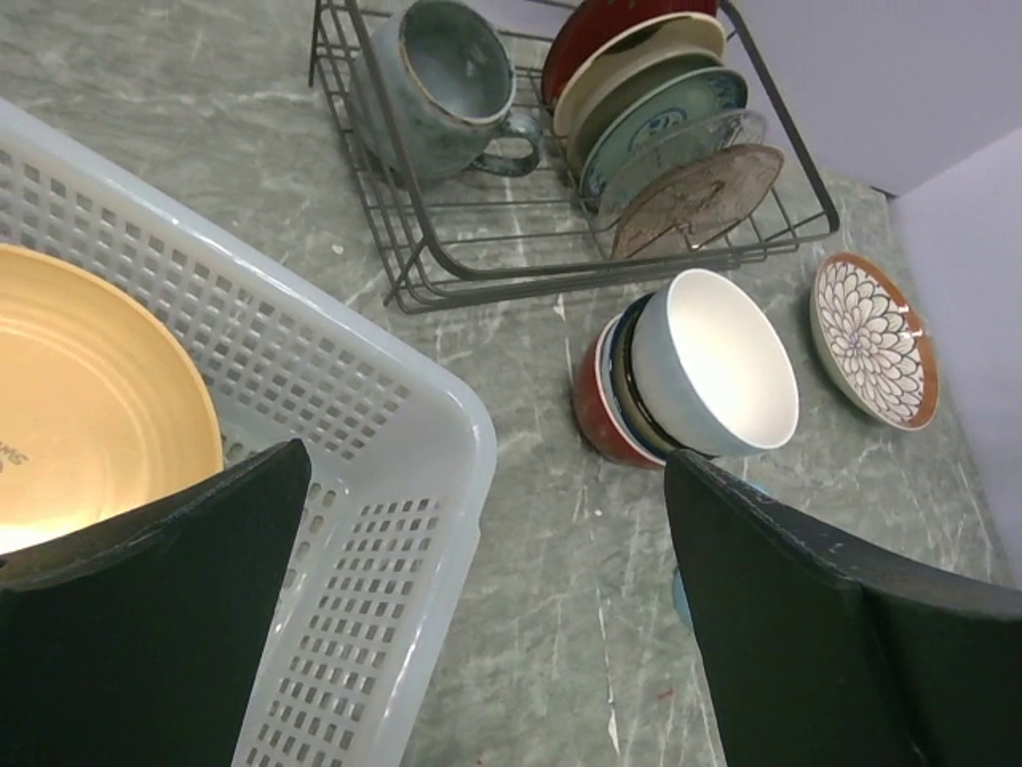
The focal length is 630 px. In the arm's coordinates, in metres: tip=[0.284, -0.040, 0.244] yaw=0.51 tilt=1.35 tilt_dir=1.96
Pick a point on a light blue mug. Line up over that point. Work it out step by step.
Light blue mug: at (444, 64)
Where the gripper would land: (286, 578)
Offset right in the picture: about 0.029 m
Offset up in the picture: about 0.307 m
Picture right, in the arm's axes = (cos(yaw), sin(yaw)) = (cos(0.51), sin(0.51)) = (0.873, 0.488)
Picture up, in the arm's axes = (-sin(yaw), cos(yaw)) = (-0.488, 0.873)
Move = offset right * picture right + offset up * picture up = 0.029 * (0.873, 0.488) + 0.307 * (-0.488, 0.873) = (-0.124, 0.282) m
New position = tip + move = (0.284, -0.040) + (-0.124, 0.282) = (0.160, 0.242) m
Length of the move = sqrt((-0.124)^2 + 0.282^2) = 0.308 m
Lined up to begin with (within 0.02 m)? 0.308 >= 0.02, so no
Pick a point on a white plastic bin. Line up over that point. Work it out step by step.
White plastic bin: at (395, 432)
Where the gripper would land: (286, 578)
Offset right in the picture: about 0.031 m
Offset up in the picture: about 0.068 m
Picture right, in the arm's axes = (cos(yaw), sin(yaw)) = (cos(0.51), sin(0.51)) = (0.873, 0.488)
Picture up, in the arm's axes = (-sin(yaw), cos(yaw)) = (-0.488, 0.873)
Move = offset right * picture right + offset up * picture up = 0.031 * (0.873, 0.488) + 0.068 * (-0.488, 0.873) = (-0.006, 0.074) m
New position = tip + move = (0.284, -0.040) + (-0.006, 0.074) = (0.278, 0.034) m
Length of the move = sqrt((-0.006)^2 + 0.074^2) = 0.074 m
Lined up to begin with (within 0.02 m)? 0.074 >= 0.02, so no
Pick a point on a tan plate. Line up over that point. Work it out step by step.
Tan plate: at (705, 198)
Where the gripper would land: (286, 578)
Offset right in the picture: about 0.267 m
Offset up in the picture: about 0.311 m
Picture right, in the arm's axes = (cos(yaw), sin(yaw)) = (cos(0.51), sin(0.51)) = (0.873, 0.488)
Picture up, in the arm's axes = (-sin(yaw), cos(yaw)) = (-0.488, 0.873)
Move = offset right * picture right + offset up * picture up = 0.267 * (0.873, 0.488) + 0.311 * (-0.488, 0.873) = (0.081, 0.402) m
New position = tip + move = (0.284, -0.040) + (0.081, 0.402) = (0.365, 0.362) m
Length of the move = sqrt(0.081^2 + 0.402^2) = 0.410 m
Lined up to begin with (within 0.02 m)? 0.410 >= 0.02, so no
